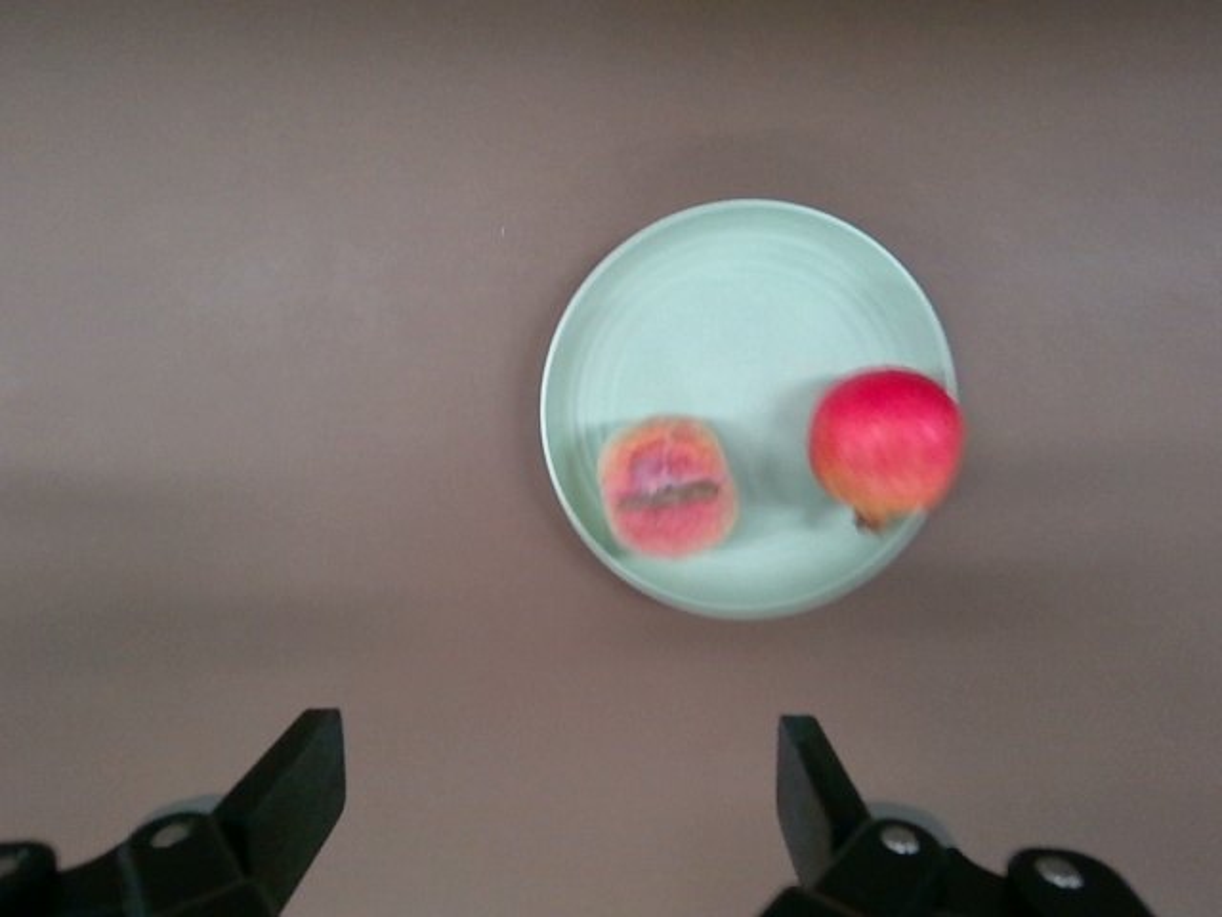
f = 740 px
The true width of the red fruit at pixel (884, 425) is 3.0 in.
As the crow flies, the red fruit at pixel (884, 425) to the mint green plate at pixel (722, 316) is 4.3 in.
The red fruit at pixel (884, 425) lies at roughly 14.3 in from the camera.
